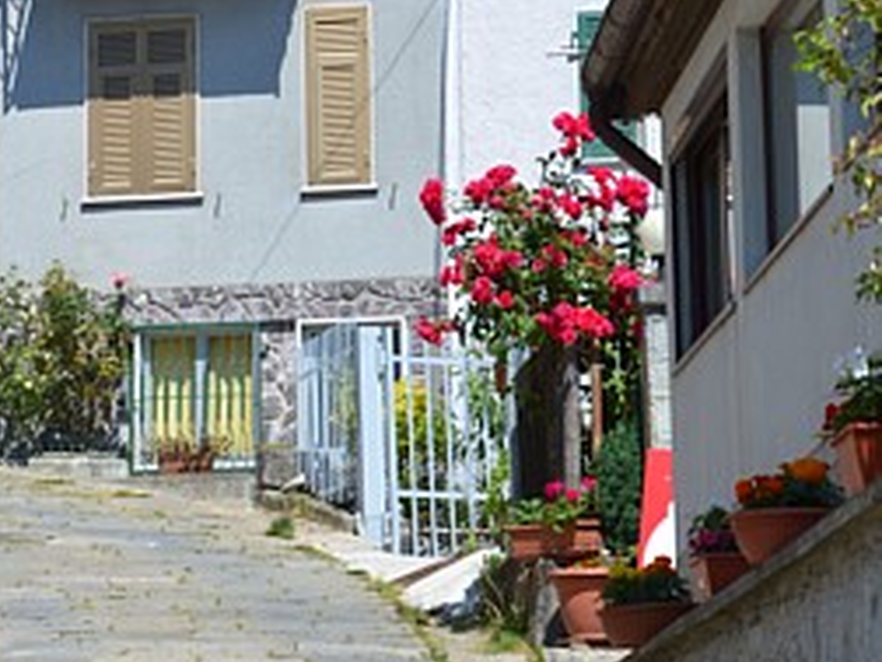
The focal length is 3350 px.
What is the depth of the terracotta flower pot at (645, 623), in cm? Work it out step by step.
Edge pixels: (601, 614), (687, 611)
Real size ≈ 34.4 cm
Size in the image = sqrt((687 - 601)^2 + (614 - 611)^2) = 86 px
Distance = focal length * real size / size in the image = 3350 * 34.4 / 86 = 1340.0 cm
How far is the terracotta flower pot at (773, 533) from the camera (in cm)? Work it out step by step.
Edge pixels: (730, 518), (826, 514)
Real size ≈ 28.7 cm
Size in the image = sqrt((826 - 730)^2 + (518 - 514)^2) = 96 px
Distance = focal length * real size / size in the image = 3350 * 28.7 / 96 = 1001.5 cm
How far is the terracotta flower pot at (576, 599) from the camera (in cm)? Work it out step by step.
Edge pixels: (581, 562), (581, 645)
Real size ≈ 41.0 cm
Size in the image = 645 - 562 = 83 px
Distance = focal length * real size / size in the image = 3350 * 41.0 / 83 = 1654.8 cm
